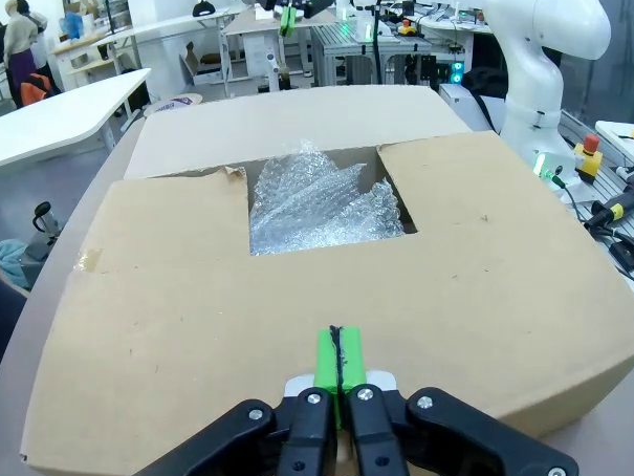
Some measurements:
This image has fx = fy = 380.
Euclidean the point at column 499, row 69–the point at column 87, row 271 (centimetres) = 232.2
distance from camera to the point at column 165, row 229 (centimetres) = 24.9
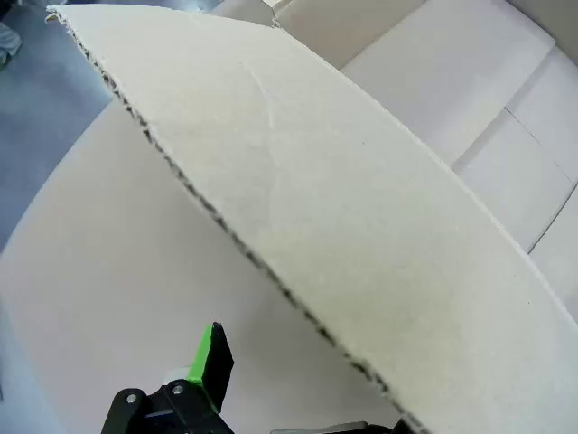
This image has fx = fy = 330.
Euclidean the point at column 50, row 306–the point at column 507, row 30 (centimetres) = 57.3
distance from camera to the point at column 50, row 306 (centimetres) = 29.9
